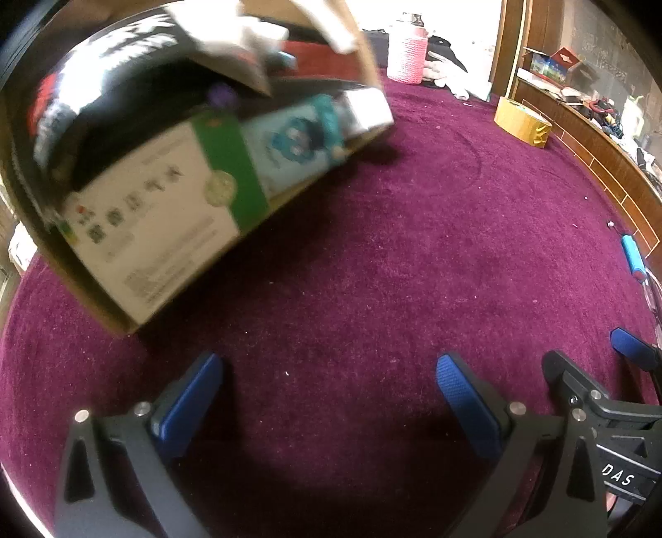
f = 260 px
Taking depth into account, the spot at pixel <422, 225> and the spot at pixel <434, 115> are 0.26 meters apart.
The distance of the spot at pixel <128, 338> from the spot at pixel <475, 336> is about 0.20 meters.
Relative to the camera, the spot at pixel <167, 396> sits at a depth of 0.07 meters.
The spot at pixel <167, 396> and the spot at pixel <412, 406> are 0.10 meters apart.
The distance between the lens and the spot at pixel <434, 115> is 0.29 meters.
The distance from the camera to the spot at pixel <128, 338> is 0.12 meters.
Seen from the camera, the spot at pixel <475, 336> lies at a depth of 0.12 meters.
